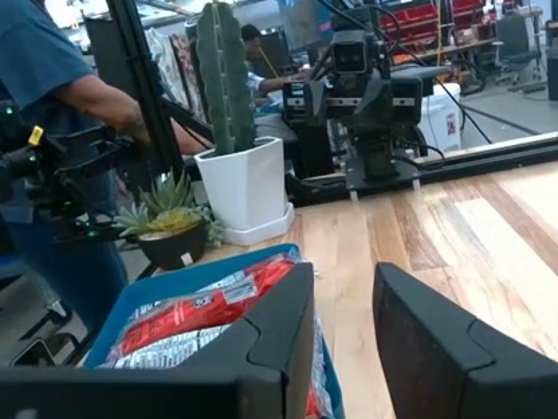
Compared with the point at [490, 156], is the point at [495, 266] farther from the camera? Return a boolean. Answer: false
Depth to the point at [498, 348], please. Report lengths in cm. Leave out the unit. Answer: 6.2
Tell me how far into the scene the point at [166, 122] sits, measured from the camera. Report lengths in cm. Leave out the unit. Answer: 74.3
what is distance of the point at [407, 379] to the camera
Report lengths in cm. Leave out the unit. Answer: 8.0
